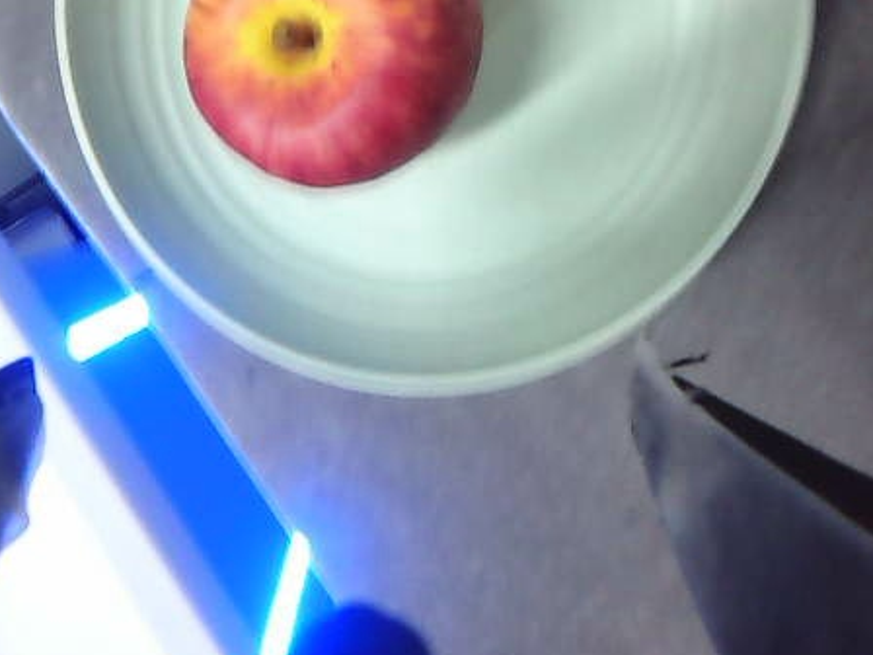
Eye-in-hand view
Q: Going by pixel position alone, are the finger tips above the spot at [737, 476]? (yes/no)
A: Yes.
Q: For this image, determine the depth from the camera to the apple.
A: It's about 19.6 centimeters away.
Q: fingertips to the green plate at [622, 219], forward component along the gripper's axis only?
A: About 11.6 centimeters, forward only.
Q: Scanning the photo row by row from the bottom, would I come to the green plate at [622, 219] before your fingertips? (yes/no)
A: No.
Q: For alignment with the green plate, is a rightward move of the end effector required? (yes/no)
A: yes
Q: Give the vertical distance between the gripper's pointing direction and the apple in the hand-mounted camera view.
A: That's 3.9 centimeters up, gripper frame.
